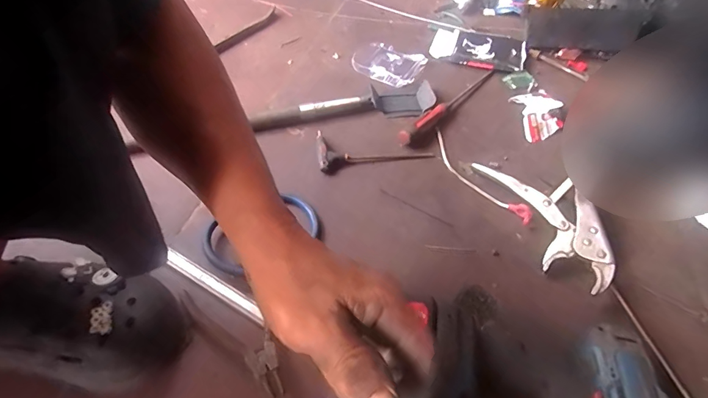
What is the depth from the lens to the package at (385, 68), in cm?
79.8
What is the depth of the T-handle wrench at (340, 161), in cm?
62.6
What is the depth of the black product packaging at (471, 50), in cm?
84.2
